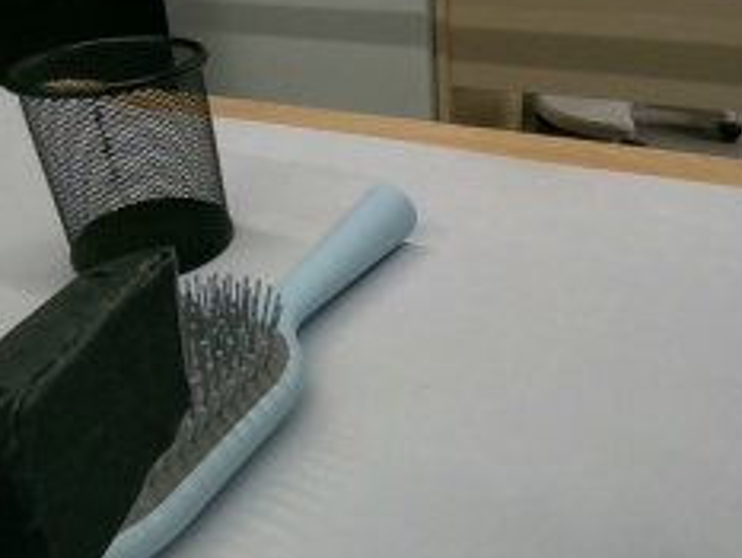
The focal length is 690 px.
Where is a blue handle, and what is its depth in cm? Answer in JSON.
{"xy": [374, 227], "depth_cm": 32.9}
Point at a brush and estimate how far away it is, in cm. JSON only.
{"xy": [246, 317], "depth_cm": 25.0}
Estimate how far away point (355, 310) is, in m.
0.304
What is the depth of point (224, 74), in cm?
183.2
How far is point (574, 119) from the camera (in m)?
2.001
